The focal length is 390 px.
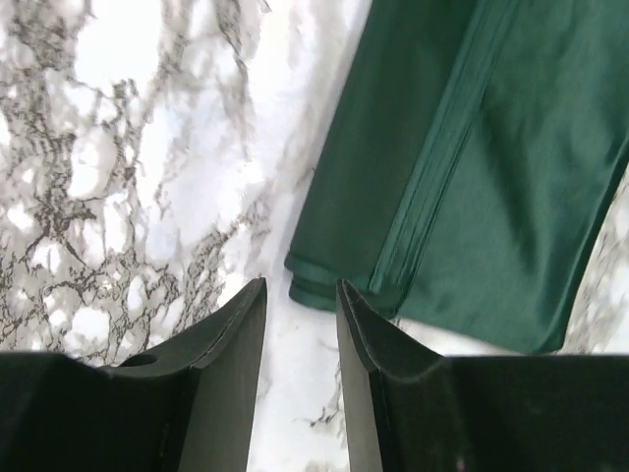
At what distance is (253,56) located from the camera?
0.652 ft

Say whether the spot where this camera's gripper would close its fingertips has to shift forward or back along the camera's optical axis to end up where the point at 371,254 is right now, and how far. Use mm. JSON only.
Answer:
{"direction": "forward", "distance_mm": 53}

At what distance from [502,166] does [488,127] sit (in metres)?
0.023

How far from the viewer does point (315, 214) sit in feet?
0.667

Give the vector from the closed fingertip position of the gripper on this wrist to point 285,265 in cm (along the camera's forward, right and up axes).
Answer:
(6.5, -1.1, 0.5)

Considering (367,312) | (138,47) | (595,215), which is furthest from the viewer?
(595,215)

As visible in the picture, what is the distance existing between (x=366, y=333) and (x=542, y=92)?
0.189m

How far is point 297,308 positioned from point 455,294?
9.4 centimetres

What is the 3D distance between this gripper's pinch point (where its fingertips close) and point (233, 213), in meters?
0.083

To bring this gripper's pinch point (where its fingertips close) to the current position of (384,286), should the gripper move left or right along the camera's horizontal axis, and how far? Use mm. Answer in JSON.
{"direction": "right", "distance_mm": 46}

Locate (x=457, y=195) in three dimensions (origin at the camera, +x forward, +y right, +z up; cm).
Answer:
(21.6, 7.9, 2.6)

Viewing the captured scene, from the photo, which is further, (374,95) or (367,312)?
(374,95)

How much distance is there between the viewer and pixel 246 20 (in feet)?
0.641

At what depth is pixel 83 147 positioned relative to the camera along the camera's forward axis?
20.0 centimetres

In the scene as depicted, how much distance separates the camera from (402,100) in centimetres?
19.8

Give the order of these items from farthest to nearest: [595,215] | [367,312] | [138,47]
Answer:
[595,215]
[138,47]
[367,312]

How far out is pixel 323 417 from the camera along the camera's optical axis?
0.795 feet

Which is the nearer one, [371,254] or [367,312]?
[367,312]

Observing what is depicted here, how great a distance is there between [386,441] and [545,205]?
20.6cm

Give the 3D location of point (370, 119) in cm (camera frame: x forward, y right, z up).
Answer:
(19.7, 2.7, 6.2)

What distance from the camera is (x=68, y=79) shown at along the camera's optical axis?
19.4 cm

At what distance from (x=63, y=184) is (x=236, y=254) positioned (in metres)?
0.098

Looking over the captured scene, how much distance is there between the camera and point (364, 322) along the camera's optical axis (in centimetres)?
9.9

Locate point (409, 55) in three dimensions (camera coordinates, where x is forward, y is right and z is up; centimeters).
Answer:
(19.5, 4.7, 9.4)

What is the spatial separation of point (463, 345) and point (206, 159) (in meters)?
0.190

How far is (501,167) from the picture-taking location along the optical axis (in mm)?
214
